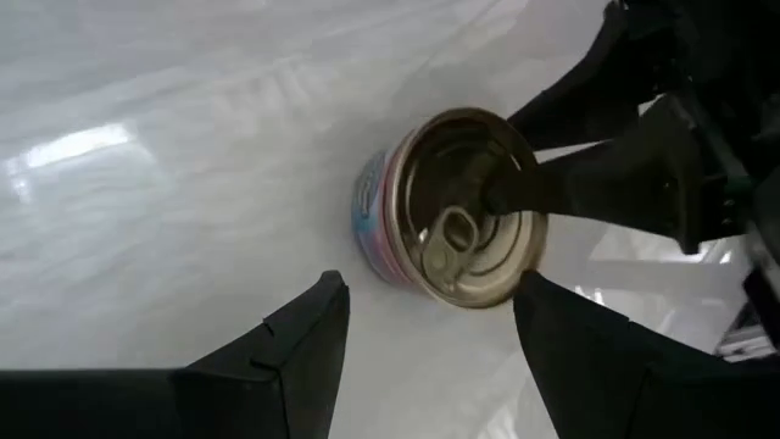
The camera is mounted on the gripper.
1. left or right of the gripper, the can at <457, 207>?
right
